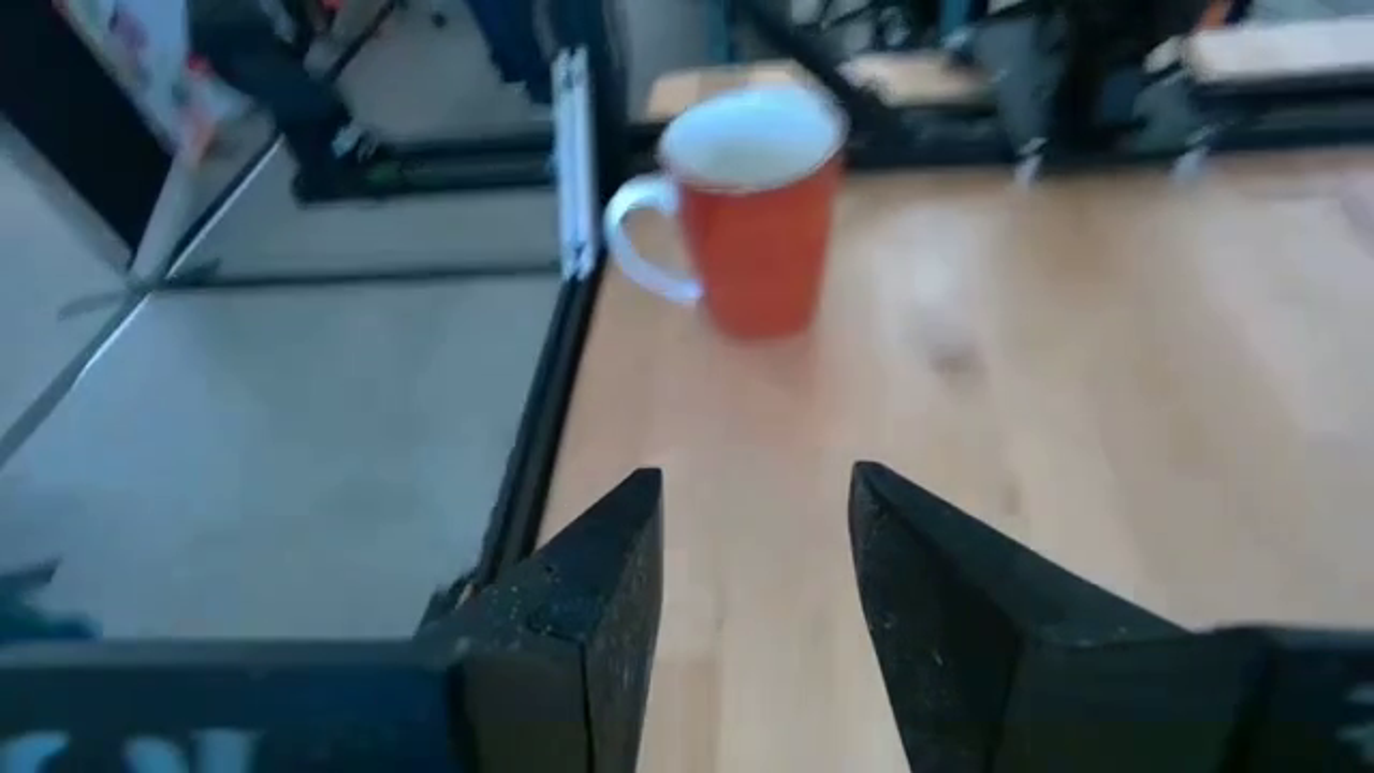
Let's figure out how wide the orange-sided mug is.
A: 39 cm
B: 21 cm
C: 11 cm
C
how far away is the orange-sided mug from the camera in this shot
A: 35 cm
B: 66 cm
A
